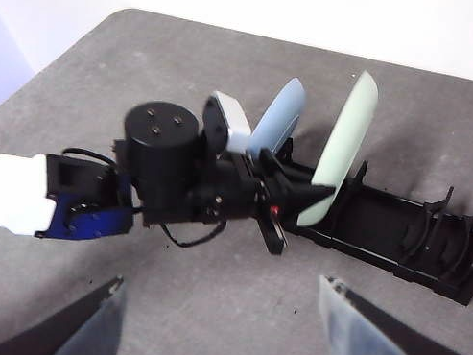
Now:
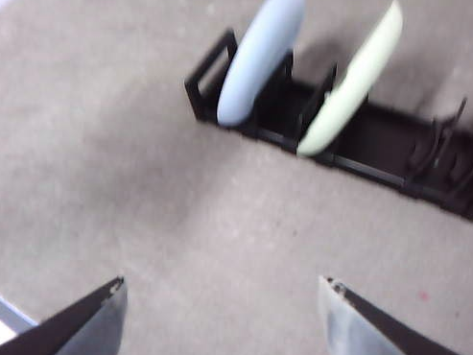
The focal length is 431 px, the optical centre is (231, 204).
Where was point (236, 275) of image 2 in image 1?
[238, 354]
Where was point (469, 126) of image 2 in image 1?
[457, 210]
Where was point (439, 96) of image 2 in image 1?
[429, 180]
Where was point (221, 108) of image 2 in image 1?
hidden
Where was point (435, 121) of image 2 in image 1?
[425, 205]
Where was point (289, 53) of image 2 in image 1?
[289, 140]
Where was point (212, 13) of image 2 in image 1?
hidden
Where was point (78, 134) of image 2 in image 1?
hidden
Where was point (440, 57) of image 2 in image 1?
[429, 143]
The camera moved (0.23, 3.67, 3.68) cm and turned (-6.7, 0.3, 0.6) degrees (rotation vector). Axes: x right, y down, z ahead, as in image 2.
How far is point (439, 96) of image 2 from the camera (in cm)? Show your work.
Match in image 1: (429, 180)
Lens distortion: small
Corrected for the turn = (429, 180) rotated by (6.7, -0.3, -0.6) degrees = (428, 127)
Parallax in y = 127 - 96 = 31 px
Pixels from centre = 127 - 204 = -77 px
Depth = (focal length * move down - pixels from centre * move ahead) / parallax = (431 * 3.67 - (-77) * 3.68) / 31 = (1581.77 - (-283.36)) / 31 = 1865.13 / 31 = 60.2 cm
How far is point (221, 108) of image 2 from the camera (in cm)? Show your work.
Match in image 1: hidden, so can't triangulate
Depth by eye: about 52.7 cm
